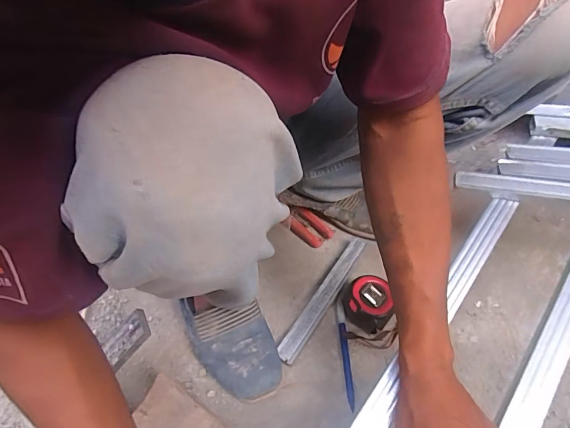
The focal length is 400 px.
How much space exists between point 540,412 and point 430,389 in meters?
0.115

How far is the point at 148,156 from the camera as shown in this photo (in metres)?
0.175

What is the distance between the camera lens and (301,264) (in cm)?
63.3

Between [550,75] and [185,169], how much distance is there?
37.7 cm

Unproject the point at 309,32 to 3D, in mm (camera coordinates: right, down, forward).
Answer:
(15, -115, 255)

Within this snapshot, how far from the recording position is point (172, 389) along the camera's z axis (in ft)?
1.482

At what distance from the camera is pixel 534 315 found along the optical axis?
0.595m

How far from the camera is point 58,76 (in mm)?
183

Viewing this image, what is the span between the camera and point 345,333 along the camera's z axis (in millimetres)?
553

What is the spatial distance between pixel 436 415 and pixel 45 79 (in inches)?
14.25

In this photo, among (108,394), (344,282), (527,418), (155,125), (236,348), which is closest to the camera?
(155,125)

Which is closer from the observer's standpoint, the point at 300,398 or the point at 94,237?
the point at 94,237

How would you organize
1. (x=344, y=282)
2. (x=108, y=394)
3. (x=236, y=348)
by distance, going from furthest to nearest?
(x=344, y=282)
(x=236, y=348)
(x=108, y=394)

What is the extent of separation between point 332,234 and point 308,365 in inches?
8.58

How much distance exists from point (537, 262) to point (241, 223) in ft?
2.018

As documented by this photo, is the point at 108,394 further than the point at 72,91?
Yes

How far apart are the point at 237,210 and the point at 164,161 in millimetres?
42

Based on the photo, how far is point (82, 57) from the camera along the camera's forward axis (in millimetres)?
183

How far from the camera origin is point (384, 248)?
382 mm

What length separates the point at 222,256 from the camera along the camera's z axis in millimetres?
207

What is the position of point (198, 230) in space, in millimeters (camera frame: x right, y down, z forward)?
(-41, 8, 187)

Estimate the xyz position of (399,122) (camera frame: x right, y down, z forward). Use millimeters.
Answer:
(99, -80, 350)

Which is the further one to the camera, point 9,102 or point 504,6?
point 504,6
